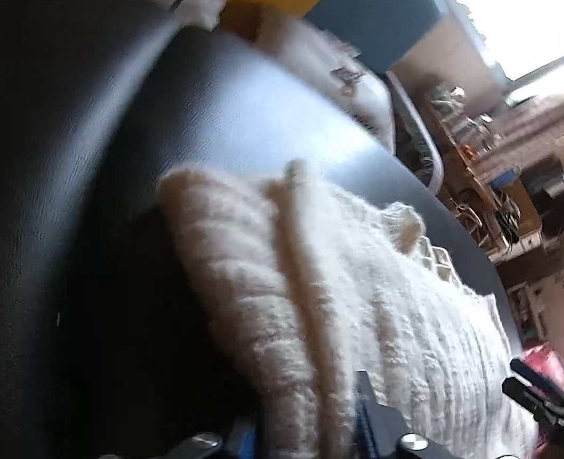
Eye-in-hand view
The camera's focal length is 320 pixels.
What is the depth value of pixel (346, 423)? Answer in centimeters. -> 8.0 cm.
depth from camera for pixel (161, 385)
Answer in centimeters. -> 11.5 cm.
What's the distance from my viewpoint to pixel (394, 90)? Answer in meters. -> 0.999 m.
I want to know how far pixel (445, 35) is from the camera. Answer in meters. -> 1.156 m.
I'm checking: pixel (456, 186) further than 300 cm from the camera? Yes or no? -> No.
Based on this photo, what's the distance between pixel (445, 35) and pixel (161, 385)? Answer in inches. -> 63.9 in.
